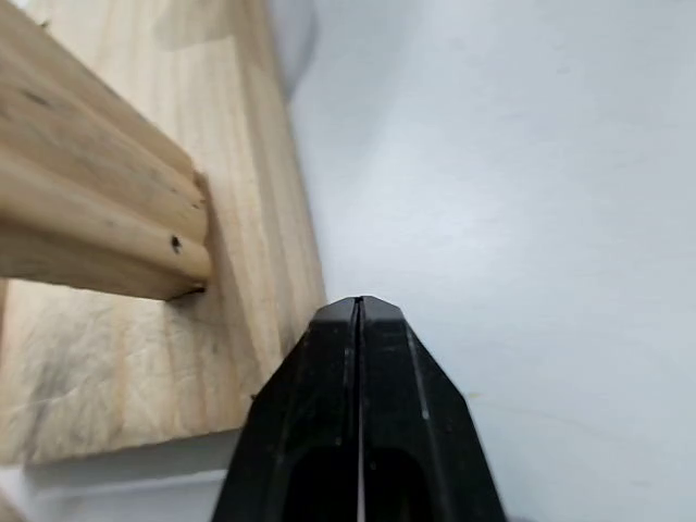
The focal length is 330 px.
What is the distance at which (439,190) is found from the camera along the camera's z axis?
0.106m

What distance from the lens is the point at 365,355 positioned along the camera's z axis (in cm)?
7.3

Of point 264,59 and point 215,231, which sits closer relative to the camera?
point 215,231

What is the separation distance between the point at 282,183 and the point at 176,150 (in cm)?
3.1

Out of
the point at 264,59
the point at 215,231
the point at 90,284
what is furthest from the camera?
the point at 264,59

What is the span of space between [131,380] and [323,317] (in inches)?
2.24

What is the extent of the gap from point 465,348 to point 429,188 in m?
0.052

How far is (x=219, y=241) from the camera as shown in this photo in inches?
3.72

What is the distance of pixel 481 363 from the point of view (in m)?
0.089

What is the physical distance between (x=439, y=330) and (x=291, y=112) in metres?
0.103

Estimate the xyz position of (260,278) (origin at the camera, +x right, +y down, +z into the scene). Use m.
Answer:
(-0.025, -0.001, 0.088)

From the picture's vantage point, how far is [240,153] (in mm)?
100

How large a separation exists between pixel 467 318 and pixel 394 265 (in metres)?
0.027

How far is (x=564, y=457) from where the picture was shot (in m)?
0.079

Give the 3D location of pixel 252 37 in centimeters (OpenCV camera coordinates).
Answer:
(-3.8, -9.3, 12.4)

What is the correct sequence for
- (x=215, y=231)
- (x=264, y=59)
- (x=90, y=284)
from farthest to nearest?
(x=264, y=59) > (x=215, y=231) > (x=90, y=284)

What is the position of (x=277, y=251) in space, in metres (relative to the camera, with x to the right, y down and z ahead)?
(-0.022, -0.009, 0.093)

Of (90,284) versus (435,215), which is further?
(435,215)

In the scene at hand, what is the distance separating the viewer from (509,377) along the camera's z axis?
3.41 inches

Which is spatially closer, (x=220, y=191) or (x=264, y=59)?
(x=220, y=191)

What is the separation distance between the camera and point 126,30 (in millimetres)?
136

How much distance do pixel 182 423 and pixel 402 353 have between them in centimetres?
6.1

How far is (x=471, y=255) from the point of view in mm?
98
